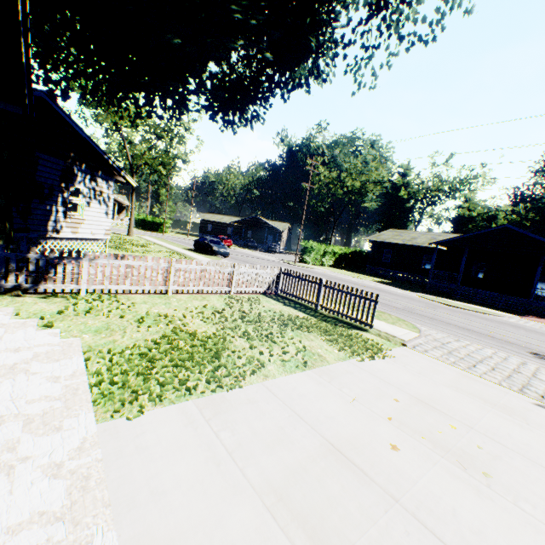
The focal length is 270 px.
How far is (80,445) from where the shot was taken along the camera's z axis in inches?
107

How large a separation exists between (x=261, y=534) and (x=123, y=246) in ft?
72.7

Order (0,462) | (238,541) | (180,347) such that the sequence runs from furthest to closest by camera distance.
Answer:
(180,347) → (238,541) → (0,462)

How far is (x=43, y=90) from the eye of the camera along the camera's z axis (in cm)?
1055

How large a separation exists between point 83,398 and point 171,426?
1.15 metres

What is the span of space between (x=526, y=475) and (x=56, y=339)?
7037 millimetres

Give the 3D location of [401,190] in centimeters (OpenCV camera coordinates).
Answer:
(2657, -1693, 5612)

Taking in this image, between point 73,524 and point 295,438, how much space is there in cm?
236

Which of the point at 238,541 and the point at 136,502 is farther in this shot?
the point at 136,502

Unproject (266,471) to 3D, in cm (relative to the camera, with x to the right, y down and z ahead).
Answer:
(-7, 218, 299)

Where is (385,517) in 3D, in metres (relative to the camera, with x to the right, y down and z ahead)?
(1.11, 2.41, 2.69)

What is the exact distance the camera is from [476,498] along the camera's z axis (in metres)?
3.09

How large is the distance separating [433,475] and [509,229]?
2640 cm

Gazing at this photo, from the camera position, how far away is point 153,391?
13.3 ft

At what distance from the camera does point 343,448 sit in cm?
353

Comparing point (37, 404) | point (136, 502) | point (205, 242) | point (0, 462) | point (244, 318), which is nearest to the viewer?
point (0, 462)

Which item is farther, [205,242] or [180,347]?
[205,242]

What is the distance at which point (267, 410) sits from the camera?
404cm

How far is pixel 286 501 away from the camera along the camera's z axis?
2680mm

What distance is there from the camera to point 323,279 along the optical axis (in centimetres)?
1059

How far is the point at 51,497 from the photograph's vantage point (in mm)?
2014

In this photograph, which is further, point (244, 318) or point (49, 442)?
point (244, 318)

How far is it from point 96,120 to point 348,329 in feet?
113
